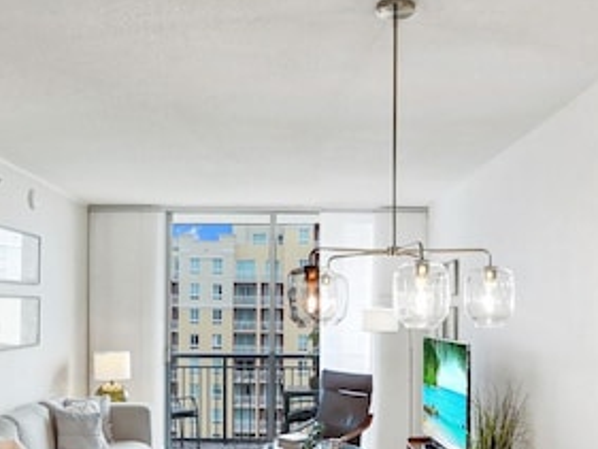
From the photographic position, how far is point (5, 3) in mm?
2527

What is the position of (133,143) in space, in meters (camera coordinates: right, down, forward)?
(-1.08, -0.50, 4.53)

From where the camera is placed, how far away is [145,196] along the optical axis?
650 centimetres

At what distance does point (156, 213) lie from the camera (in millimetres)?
7110

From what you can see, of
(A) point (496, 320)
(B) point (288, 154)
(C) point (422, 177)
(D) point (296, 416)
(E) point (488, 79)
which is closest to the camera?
(A) point (496, 320)

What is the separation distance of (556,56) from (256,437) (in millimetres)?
5504

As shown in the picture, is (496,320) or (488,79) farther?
(488,79)

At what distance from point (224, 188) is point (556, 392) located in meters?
3.38

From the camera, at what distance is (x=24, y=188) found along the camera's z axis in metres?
5.47

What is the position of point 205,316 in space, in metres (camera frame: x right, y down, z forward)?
(-1.03, 1.01, 7.38)

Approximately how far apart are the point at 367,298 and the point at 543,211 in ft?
11.1

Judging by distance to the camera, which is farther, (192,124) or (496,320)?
(192,124)

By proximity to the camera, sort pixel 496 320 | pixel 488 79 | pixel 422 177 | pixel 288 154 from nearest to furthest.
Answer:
1. pixel 496 320
2. pixel 488 79
3. pixel 288 154
4. pixel 422 177

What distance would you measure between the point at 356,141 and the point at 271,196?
82.4 inches

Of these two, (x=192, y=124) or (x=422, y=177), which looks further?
(x=422, y=177)

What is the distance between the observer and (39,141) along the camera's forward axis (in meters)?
4.53

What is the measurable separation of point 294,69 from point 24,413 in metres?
3.25

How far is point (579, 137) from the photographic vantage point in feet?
11.7

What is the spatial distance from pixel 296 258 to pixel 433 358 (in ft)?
8.03

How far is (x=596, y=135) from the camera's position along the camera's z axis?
3.35m

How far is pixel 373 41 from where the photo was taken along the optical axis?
289cm

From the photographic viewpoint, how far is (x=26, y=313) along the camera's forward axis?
5.37 meters

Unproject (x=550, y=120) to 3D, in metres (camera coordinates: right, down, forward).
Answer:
(1.37, -0.55, 3.98)
